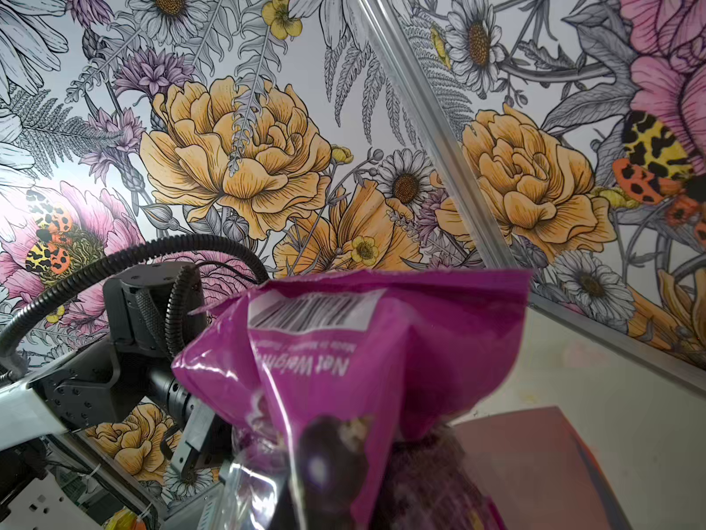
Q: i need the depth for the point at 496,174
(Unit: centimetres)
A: 53.3 centimetres, roughly.
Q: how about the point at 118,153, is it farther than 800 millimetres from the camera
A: No.
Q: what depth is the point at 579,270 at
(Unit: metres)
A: Maybe 0.487 metres.
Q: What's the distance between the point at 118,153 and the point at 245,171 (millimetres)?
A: Straight line: 235 millimetres.
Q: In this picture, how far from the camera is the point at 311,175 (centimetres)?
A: Its depth is about 58.9 centimetres.
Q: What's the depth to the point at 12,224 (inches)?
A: 20.6 inches, roughly.
